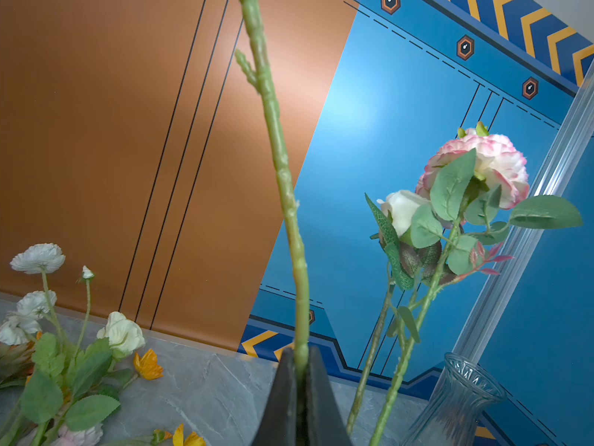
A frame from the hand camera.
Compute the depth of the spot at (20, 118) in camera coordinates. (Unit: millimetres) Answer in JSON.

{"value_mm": 465}

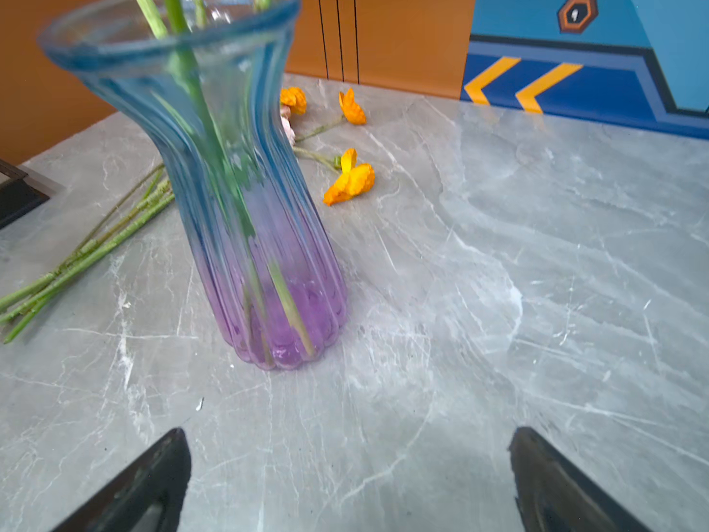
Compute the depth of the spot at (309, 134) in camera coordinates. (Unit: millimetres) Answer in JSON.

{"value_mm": 496}

